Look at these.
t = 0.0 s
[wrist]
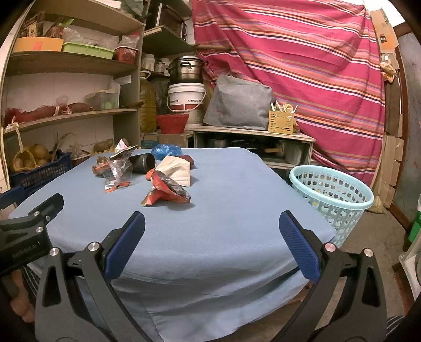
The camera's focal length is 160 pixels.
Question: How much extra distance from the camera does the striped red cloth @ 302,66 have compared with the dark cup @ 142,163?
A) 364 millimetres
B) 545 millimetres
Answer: B)

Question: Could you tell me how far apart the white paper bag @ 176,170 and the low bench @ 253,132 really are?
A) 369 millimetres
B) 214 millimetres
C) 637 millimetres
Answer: C)

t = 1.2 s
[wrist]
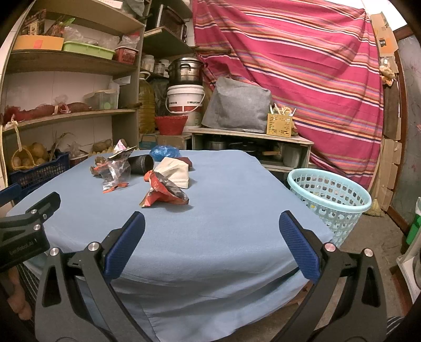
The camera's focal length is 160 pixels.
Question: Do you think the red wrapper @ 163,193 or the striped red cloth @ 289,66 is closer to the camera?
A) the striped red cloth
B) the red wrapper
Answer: B)

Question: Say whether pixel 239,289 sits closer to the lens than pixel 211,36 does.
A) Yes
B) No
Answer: A)

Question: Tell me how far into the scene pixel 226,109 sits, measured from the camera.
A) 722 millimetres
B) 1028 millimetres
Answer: B)

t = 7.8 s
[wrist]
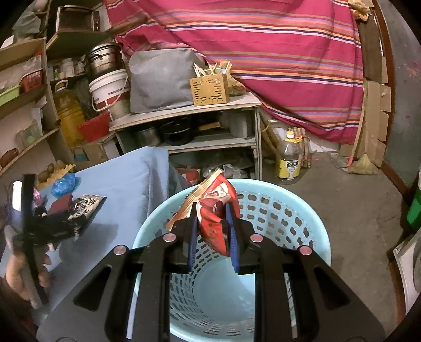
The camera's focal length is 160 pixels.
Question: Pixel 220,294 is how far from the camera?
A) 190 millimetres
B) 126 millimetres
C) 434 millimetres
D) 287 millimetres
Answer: D)

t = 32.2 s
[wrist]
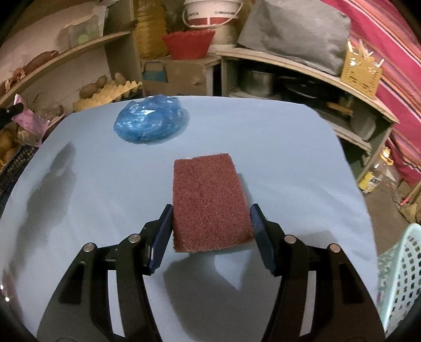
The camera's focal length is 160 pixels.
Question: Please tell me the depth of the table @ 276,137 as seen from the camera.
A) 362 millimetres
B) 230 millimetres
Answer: B)

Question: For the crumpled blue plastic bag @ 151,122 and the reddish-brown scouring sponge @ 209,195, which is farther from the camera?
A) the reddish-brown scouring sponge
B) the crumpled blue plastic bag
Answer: B)

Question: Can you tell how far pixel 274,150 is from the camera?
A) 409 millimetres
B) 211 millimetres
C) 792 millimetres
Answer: B)

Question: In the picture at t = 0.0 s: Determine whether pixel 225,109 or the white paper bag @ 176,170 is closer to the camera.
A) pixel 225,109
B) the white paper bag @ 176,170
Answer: B)

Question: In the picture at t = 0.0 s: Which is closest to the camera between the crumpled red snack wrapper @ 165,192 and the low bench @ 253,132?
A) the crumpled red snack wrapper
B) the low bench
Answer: A)

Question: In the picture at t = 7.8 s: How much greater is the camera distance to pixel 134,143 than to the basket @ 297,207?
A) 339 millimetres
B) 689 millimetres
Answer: B)

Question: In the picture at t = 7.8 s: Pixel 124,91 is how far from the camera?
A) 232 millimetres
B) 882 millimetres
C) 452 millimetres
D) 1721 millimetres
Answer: B)

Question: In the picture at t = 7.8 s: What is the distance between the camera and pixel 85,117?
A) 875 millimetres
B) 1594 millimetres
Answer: A)

